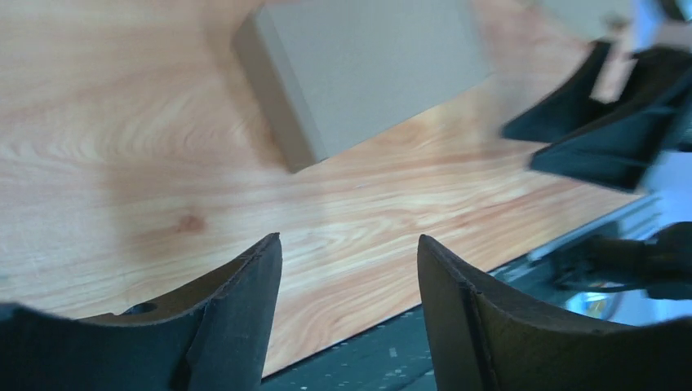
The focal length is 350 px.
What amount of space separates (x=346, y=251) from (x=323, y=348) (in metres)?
0.076

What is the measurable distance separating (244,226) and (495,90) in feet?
1.017

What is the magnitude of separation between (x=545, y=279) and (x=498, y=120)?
8.43 inches

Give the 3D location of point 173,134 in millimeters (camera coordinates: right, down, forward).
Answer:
(-108, -39, 212)

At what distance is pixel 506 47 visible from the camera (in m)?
0.400

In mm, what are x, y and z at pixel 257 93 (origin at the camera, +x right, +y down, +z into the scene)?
(-64, -71, 237)

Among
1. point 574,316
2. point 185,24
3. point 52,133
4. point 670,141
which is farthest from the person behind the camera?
point 670,141

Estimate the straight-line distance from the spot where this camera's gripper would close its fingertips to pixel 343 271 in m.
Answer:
0.136

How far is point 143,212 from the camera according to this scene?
203 millimetres

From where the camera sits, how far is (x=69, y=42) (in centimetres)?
18.4

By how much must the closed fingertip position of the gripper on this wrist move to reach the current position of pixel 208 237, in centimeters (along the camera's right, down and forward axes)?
(-9.0, 0.7, 7.4)

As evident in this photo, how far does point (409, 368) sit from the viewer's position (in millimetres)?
315

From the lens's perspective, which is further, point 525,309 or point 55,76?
point 55,76

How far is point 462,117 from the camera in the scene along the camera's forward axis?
0.357 metres

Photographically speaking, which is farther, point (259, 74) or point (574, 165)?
point (574, 165)

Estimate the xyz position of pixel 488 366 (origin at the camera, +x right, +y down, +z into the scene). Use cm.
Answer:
(2.8, 3.5, 7.3)

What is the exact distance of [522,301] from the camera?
8.1 centimetres

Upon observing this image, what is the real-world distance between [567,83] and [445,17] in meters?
0.149

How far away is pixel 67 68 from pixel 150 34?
4.7 centimetres

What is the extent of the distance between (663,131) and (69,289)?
0.389 meters

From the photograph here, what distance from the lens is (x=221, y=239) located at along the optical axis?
0.228m

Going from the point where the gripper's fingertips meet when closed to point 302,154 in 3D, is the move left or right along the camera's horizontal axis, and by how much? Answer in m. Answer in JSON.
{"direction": "left", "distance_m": 0.031}

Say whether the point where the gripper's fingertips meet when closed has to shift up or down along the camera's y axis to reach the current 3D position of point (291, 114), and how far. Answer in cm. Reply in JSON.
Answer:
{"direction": "up", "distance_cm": 6.9}

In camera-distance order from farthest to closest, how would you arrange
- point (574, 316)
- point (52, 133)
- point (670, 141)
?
point (670, 141)
point (52, 133)
point (574, 316)

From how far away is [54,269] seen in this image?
18.1 cm

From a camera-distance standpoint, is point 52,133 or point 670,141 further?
point 670,141

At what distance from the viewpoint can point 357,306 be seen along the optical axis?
28.7 centimetres
